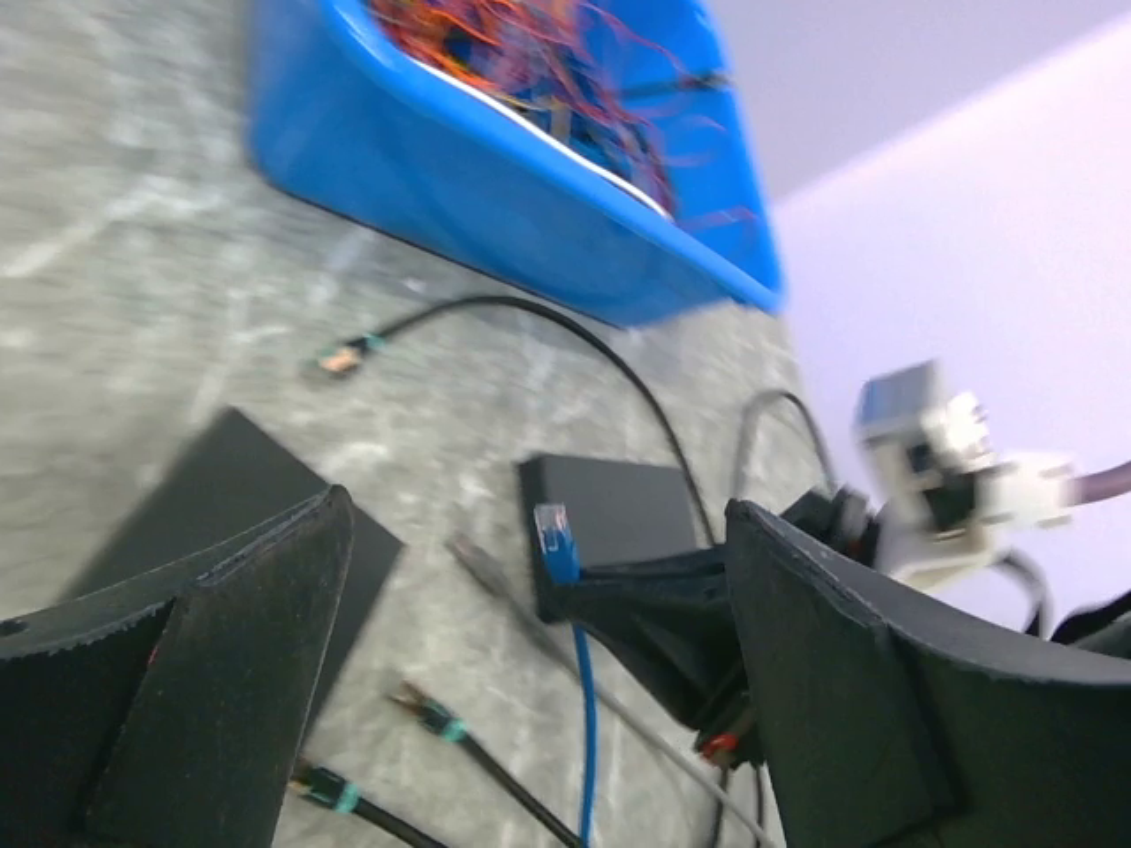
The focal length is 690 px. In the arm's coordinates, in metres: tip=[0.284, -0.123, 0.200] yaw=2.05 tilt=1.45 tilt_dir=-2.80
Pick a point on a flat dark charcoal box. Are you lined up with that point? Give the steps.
Flat dark charcoal box: pixel (612, 504)
Going straight down, the gripper lands at: (185, 633)
Error right in the picture ≈ 0.227 m
Error up in the picture ≈ 0.118 m
Picture right, in the arm's axes = (cos(yaw), sin(yaw)) = (cos(2.05), sin(2.05)) = (-0.461, 0.887)
Picture up, in the arm's axes = (-sin(yaw), cos(yaw)) = (-0.887, -0.461)
Move = error right × picture right + error up × picture up = 0.227 × (-0.461, 0.887) + 0.118 × (-0.887, -0.461) = (-0.209, 0.147) m
Goal = tip + move = (0.284, -0.123) + (-0.209, 0.147) = (0.075, 0.024) m
Distance to move = √((-0.209)² + 0.147²) = 0.256 m
Lined up (within 0.02 m)? 0.256 ≥ 0.02, so no
